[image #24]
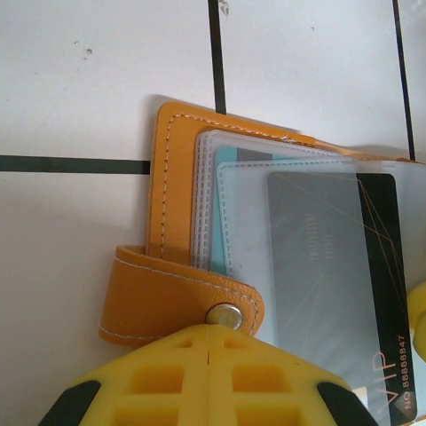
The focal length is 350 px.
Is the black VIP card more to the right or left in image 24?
right
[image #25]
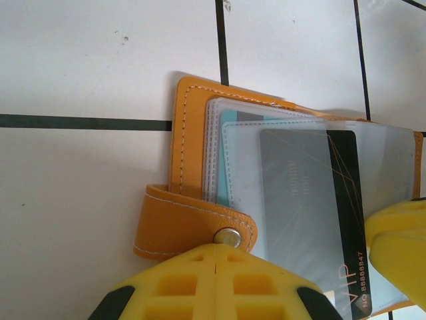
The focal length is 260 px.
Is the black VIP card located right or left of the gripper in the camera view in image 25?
right
